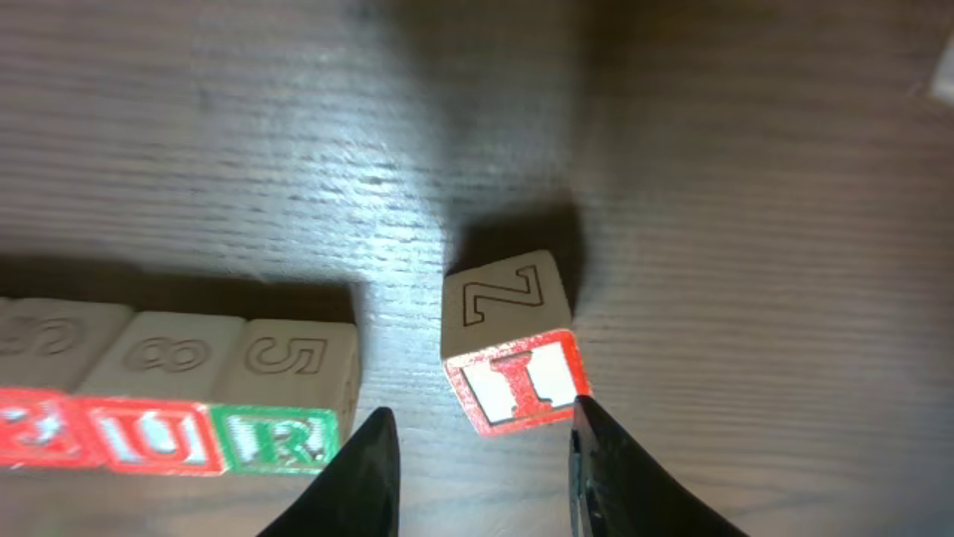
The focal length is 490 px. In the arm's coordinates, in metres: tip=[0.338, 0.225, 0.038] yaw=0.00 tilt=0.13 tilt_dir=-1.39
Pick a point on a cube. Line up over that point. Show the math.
Cube: at (515, 372)
Spot straight below the gripper: (470, 375)
Offset right in the picture: about 0.010 m
Offset up in the picture: about 0.000 m
Picture right, in the arm's axes = (cos(yaw), sin(yaw)) = (cos(0.00), sin(0.00)) = (1.000, 0.000)
Picture up, in the arm's axes = (-sin(yaw), cos(yaw)) = (0.000, 1.000)
Move = offset right * picture right + offset up * picture up = 0.010 * (1.000, 0.000) + 0.000 * (0.000, 1.000) = (0.010, 0.000) m
Goal = tip + move = (0.338, 0.225) + (0.010, 0.000) = (0.348, 0.225) m
Distance to move = sqrt(0.010^2 + 0.000^2) = 0.010 m
Lined up already (within 0.02 m)? 0.010 < 0.02, so yes
